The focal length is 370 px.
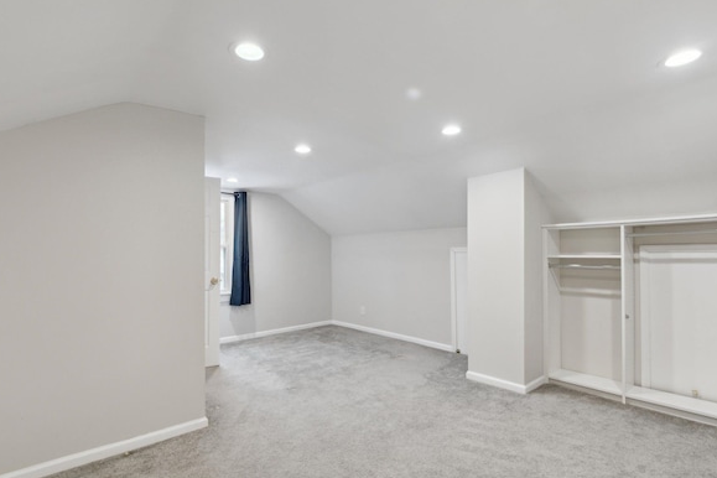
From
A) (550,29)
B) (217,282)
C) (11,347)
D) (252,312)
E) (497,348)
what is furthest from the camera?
(252,312)

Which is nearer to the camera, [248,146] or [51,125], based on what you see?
[51,125]

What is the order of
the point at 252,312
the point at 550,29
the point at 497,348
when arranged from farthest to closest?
the point at 252,312 > the point at 497,348 > the point at 550,29

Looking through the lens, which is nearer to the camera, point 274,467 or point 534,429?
point 274,467

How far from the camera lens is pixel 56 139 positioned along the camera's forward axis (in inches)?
88.0

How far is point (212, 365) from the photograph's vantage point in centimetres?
419

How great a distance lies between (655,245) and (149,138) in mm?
4136

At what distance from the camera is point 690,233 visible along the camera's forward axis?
3004 mm

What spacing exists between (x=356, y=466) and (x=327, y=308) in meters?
4.35

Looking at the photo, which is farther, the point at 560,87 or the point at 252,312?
the point at 252,312

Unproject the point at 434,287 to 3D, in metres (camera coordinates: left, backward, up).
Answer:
(-1.04, -5.00, -0.67)

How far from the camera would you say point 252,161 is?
398cm

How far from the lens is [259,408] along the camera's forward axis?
3.01 m

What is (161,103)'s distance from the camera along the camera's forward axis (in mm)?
2521

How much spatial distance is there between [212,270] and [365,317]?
8.62 feet

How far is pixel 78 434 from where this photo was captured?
2.20m

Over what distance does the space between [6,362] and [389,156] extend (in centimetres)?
321

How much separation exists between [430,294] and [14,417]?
420 centimetres

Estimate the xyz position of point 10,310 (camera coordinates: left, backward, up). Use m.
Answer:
(1.96, -2.05, -0.40)

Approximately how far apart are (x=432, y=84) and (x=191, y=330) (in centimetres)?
233

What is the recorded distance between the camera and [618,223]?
3.11 m

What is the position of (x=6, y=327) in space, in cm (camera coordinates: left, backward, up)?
(197, -203, -50)

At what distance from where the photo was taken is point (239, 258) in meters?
5.36
